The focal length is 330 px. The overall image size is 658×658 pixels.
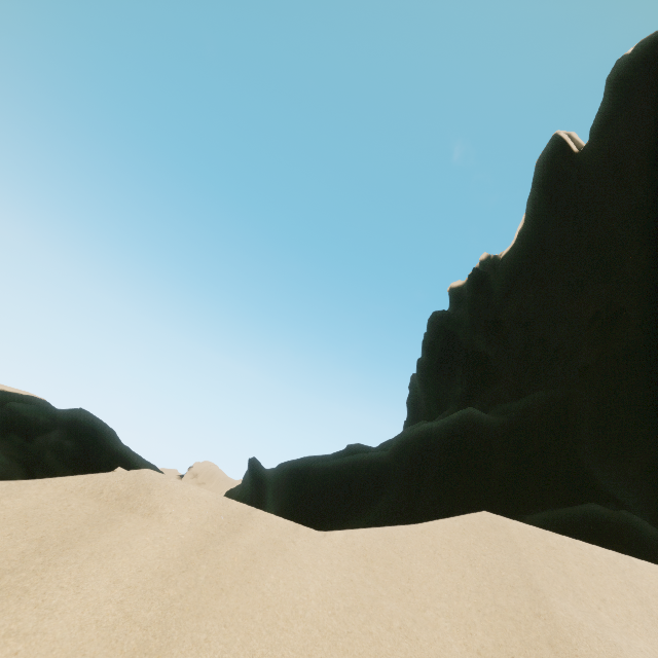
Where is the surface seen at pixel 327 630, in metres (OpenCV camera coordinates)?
(-0.01, 1.00, 1.09)

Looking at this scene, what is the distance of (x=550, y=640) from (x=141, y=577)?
154cm

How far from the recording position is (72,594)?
36.8 inches

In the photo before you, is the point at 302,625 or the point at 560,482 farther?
the point at 560,482

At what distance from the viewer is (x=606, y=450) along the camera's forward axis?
11711 mm

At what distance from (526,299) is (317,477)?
50.9ft

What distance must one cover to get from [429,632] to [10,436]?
497 inches

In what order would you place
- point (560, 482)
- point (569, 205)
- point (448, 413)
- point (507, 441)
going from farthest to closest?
point (448, 413) > point (569, 205) > point (507, 441) > point (560, 482)

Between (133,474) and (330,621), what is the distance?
103 cm

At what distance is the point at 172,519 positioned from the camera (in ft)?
4.34

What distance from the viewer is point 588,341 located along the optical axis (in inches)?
528

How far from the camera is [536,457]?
12930 millimetres

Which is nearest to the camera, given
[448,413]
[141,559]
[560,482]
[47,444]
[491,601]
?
[141,559]

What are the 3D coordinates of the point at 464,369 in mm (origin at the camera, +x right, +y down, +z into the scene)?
(9304, 2795, 22641)

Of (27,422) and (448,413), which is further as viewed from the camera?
(448,413)

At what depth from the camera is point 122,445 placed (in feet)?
37.5

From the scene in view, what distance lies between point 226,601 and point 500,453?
593 inches

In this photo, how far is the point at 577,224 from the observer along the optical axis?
1531cm

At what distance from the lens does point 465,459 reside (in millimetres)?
13633

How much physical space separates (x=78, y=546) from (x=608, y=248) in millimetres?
17900

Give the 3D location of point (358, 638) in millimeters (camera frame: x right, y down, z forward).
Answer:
(98, 1039, 1103)

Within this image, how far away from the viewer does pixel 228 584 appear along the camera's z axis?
1130 millimetres

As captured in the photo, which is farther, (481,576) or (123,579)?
(481,576)
